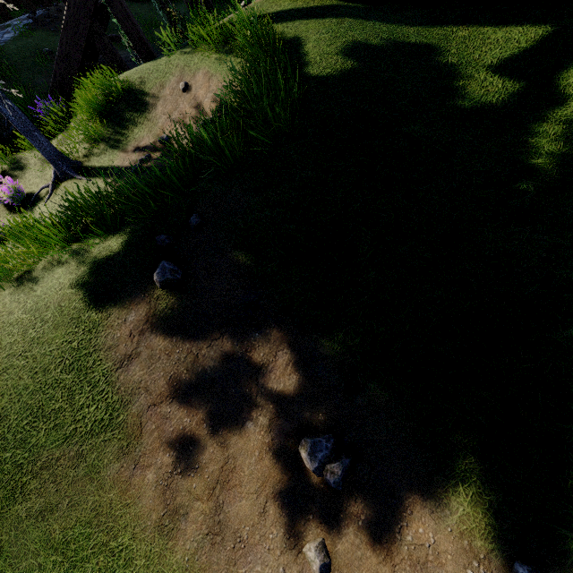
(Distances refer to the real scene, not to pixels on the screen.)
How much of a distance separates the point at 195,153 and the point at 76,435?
3630 mm

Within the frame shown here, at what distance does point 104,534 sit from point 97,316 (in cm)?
209

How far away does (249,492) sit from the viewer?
2377mm

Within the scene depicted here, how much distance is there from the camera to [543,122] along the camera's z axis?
329 centimetres

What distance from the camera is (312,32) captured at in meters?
4.59

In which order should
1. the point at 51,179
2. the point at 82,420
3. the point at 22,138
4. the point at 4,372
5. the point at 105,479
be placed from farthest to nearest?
the point at 22,138 > the point at 51,179 > the point at 4,372 > the point at 82,420 > the point at 105,479

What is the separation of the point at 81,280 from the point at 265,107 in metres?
3.25

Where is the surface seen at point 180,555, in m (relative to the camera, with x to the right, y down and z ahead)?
(-0.86, 2.19, 2.33)

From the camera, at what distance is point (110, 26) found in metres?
13.7

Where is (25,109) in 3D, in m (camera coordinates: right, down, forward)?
(-7.63, -5.17, 8.38)

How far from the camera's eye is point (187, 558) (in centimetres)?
231

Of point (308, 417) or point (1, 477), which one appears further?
point (1, 477)

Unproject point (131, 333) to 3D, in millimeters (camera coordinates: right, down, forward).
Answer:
(-1731, 524, 3193)

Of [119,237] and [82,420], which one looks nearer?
[82,420]

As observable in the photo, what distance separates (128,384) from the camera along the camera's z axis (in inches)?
118

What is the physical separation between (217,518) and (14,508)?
82.8 inches

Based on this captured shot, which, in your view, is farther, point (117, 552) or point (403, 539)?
point (117, 552)

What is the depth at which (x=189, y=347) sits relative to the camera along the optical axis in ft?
9.97

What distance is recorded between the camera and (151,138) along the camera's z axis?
19.3 feet

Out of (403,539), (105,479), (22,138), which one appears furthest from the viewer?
(22,138)

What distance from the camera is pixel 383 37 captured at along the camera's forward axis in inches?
169

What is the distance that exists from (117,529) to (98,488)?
0.41 meters

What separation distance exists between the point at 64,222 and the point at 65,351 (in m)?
1.94
